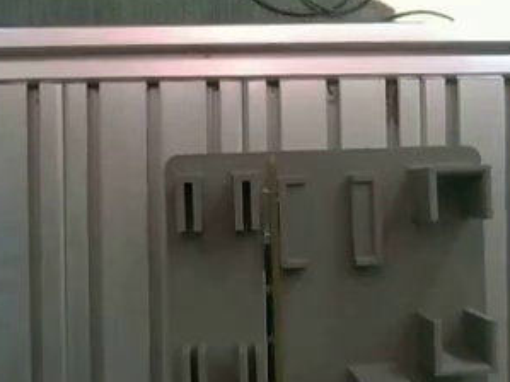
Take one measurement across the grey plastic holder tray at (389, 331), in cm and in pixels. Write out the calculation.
Actual size ≈ 20.1 cm
Edges: (166, 318), (490, 318)
Size in pixels = 490 − 166 = 324 px
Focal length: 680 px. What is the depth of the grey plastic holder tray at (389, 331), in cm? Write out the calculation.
Distance from the camera = focal length × actual size / size in pixels = 680 × 20.1 / 324 = 42.2 cm
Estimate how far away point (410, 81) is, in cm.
44.7
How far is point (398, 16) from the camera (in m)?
1.304
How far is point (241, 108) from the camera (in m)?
0.448
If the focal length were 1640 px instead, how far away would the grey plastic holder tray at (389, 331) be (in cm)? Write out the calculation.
Distance from the camera = focal length × actual size / size in pixels = 1640 × 20.1 / 324 = 101.7 cm
